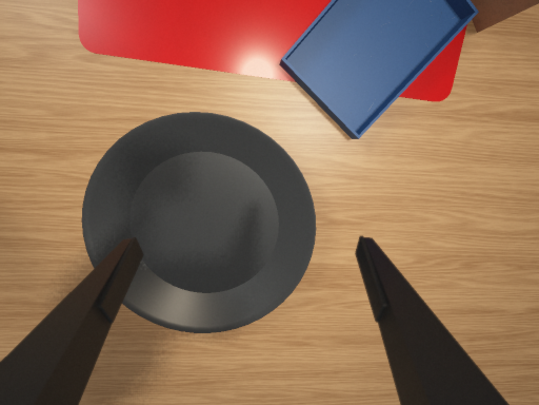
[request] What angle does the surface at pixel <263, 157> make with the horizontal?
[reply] around 30 degrees
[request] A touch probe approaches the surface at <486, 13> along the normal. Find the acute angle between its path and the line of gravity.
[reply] around 90 degrees
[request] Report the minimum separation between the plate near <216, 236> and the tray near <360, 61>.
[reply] around 2.0 inches
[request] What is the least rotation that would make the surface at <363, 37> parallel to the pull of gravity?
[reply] around 90 degrees
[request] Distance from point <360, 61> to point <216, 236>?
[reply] around 8.2 inches
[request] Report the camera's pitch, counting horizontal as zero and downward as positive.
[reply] around 77 degrees
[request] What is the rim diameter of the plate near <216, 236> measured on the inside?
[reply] around 8.0 inches
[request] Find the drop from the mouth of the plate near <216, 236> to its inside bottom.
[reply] around 0.7 inches
